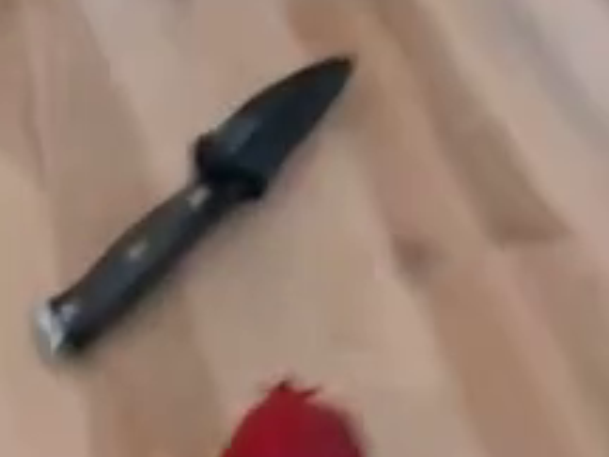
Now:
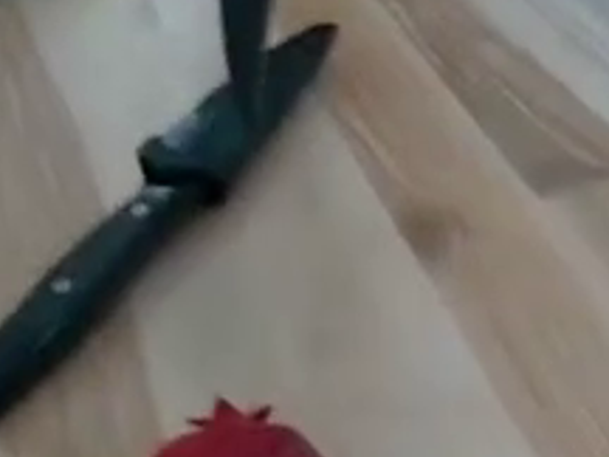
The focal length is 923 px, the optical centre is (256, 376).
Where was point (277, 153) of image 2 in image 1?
[298, 162]
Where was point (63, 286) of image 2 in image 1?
[135, 252]
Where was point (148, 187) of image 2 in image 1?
[202, 178]
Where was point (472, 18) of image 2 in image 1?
[455, 75]
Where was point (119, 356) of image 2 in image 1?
[174, 316]
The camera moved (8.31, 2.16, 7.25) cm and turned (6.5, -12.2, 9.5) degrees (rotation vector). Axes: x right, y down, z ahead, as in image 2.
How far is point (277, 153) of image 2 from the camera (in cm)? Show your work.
Match in image 1: (298, 162)
Lens distortion: small
Corrected for the turn = (298, 162) rotated by (-6.5, 12.2, -9.5) degrees = (468, 245)
Disparity in x = 468 - 277 = 191 px
Pixels from centre = 468 - 256 = 212 px
Depth = (focal length × move right - pixels from centre × move ahead) / disparity = (923 × 8.31 - 212 × 7.25) / 191 = (7670.13 - 1537) / 191 = 6133.13 / 191 = 32.1 cm
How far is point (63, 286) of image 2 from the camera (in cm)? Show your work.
Match in image 1: (135, 252)
Lens distortion: small
Corrected for the turn = (135, 252) rotated by (-6.5, 12.2, -9.5) degrees = (322, 363)
Disparity in x = 322 - 63 = 259 px
Pixels from centre = 322 - 256 = 66 px
Depth = (focal length × move right - pixels from centre × move ahead) / disparity = (923 × 8.31 - 66 × 7.25) / 259 = (7670.13 - 478.5) / 259 = 7191.63 / 259 = 27.8 cm
